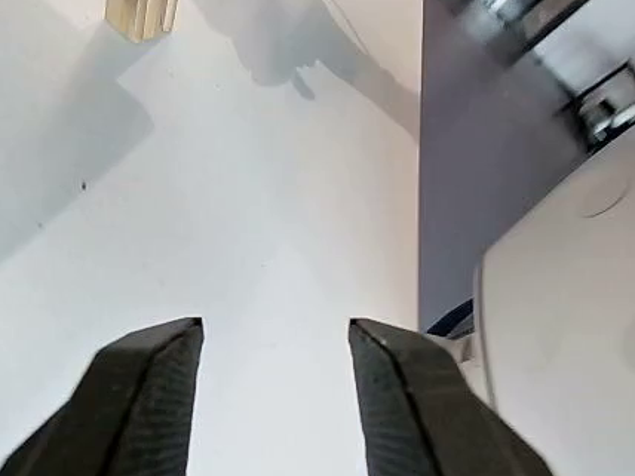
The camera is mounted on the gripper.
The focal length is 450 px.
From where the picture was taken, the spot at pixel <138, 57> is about 9.5 inches away.
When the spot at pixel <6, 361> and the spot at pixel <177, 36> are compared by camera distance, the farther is the spot at pixel <177, 36>.
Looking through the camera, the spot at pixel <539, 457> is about 2.4 inches away.
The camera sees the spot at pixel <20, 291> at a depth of 5.5 inches.
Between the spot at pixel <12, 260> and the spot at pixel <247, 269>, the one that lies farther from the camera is the spot at pixel <247, 269>.
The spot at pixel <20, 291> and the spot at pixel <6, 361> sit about 1.0 inches from each other.
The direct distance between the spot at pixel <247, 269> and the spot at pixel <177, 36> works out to 6.0 inches.
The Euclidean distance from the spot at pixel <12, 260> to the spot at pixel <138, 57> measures 5.5 inches.
